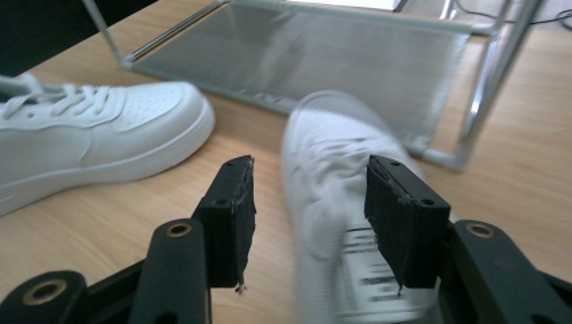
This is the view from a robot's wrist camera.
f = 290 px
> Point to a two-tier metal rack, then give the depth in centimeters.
x=302, y=54, 41.7 cm
